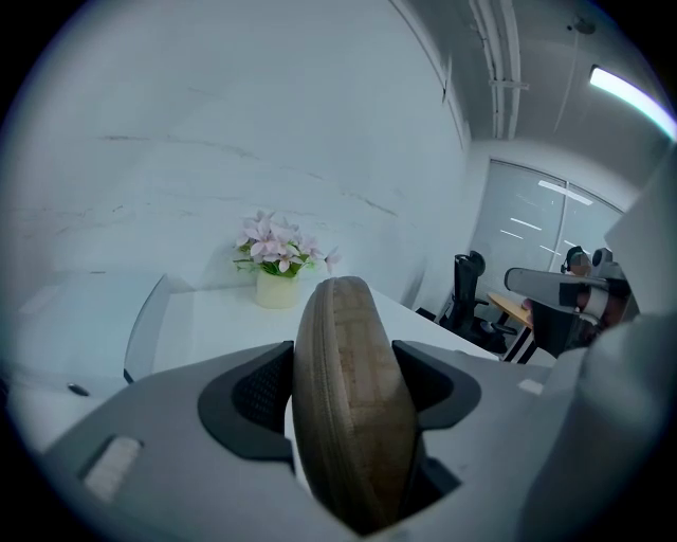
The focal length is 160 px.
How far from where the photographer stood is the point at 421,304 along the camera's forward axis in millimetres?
2038

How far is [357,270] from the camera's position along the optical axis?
0.69m

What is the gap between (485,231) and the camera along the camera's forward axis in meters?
1.48

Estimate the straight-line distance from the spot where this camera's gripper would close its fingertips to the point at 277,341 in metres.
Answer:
0.20

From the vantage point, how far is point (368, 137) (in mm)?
441

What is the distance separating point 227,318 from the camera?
26.3 cm

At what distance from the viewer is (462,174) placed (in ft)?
4.58

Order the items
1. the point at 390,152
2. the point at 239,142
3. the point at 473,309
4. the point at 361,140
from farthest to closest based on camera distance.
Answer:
1. the point at 473,309
2. the point at 390,152
3. the point at 361,140
4. the point at 239,142

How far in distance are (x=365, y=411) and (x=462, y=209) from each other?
7.511ft

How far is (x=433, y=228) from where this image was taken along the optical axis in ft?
3.92

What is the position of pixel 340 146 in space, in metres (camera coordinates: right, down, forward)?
(0.002, -0.354, 0.395)

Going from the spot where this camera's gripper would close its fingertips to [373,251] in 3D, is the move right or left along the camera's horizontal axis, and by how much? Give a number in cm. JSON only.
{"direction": "right", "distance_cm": 14.9}

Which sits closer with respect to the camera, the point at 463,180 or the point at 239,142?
the point at 239,142

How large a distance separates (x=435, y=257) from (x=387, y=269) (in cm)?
107.4

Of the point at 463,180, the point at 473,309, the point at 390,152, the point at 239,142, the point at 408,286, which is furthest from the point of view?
the point at 463,180

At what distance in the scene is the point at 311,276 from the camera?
20.59 inches

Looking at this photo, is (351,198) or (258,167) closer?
(258,167)

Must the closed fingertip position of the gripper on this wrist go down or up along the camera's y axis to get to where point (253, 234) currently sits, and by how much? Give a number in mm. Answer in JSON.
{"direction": "up", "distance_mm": 115}

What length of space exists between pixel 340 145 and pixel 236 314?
506 millimetres

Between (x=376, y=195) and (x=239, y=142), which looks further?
(x=376, y=195)

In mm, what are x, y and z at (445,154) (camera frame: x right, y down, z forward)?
(790, -855, 903)

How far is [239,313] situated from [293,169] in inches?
13.73

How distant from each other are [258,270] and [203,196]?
192 mm

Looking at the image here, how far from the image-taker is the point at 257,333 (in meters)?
0.26

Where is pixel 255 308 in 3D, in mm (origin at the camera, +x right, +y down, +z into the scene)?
(-180, 85, 315)

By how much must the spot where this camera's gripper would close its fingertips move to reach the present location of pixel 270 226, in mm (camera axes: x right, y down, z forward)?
(-135, -133, 165)

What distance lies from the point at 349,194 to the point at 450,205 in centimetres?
144.3
